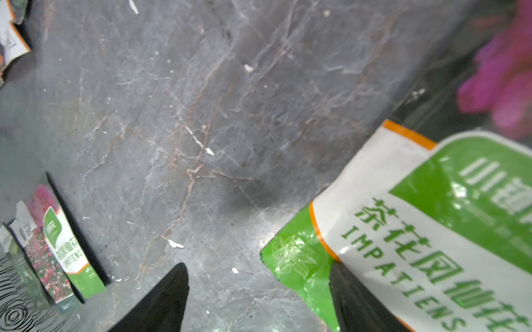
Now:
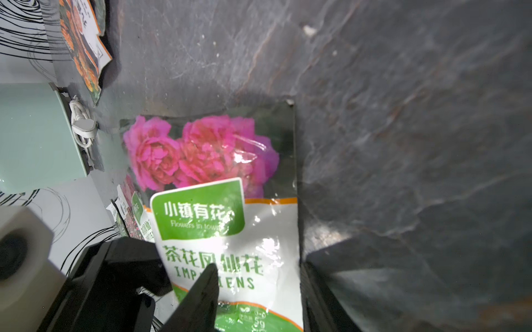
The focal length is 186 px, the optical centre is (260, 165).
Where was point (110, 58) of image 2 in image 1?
[26, 50]
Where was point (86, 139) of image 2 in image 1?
out of view
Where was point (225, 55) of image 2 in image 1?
[179, 73]
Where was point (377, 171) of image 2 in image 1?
[294, 167]
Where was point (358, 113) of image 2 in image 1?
[281, 128]
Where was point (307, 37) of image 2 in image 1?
[247, 72]
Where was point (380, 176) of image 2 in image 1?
[296, 170]
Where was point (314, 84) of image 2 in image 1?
[252, 105]
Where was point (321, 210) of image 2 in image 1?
[259, 200]
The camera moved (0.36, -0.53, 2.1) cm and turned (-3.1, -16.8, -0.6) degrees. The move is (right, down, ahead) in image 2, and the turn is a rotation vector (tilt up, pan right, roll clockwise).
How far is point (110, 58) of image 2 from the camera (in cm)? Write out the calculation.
In image 1: (26, 50)
Lens distortion: small, but non-square pixels can throw off triangulation
Depth ≈ 18.5 cm
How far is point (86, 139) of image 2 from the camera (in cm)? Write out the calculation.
In image 1: out of view, so can't triangulate
Depth ≈ 45.7 cm
